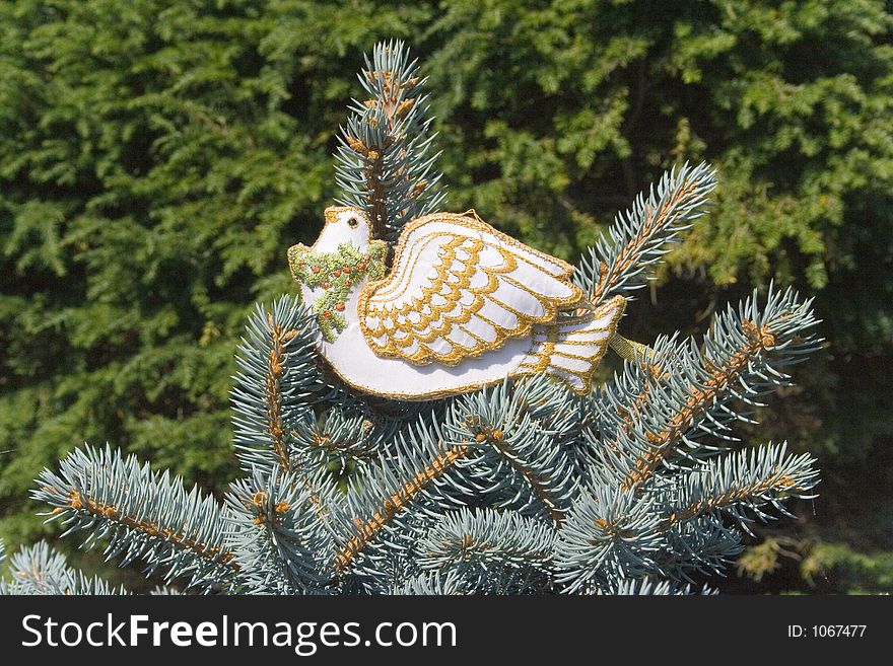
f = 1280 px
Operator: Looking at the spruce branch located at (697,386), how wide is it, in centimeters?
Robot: 4.8 cm
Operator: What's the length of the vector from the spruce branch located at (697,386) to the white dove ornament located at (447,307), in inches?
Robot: 5.2 in
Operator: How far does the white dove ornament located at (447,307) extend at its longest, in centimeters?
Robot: 15.2 cm
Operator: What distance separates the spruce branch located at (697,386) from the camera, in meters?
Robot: 0.518 m
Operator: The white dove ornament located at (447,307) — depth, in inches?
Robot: 23.4 in
